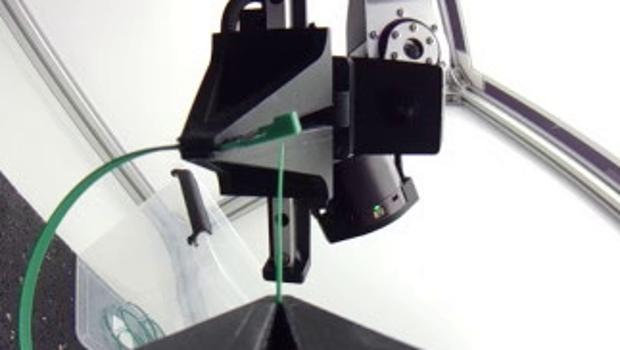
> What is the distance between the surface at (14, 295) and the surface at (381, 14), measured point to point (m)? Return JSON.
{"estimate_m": 0.379}
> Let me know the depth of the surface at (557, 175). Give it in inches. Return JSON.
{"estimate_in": 29.5}
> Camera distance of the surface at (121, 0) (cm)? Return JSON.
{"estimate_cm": 68.3}
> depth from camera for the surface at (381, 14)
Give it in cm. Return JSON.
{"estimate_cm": 28.5}
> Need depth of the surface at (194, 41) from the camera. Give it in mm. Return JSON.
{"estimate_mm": 777}
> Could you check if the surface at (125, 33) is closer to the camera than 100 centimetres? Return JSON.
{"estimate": true}
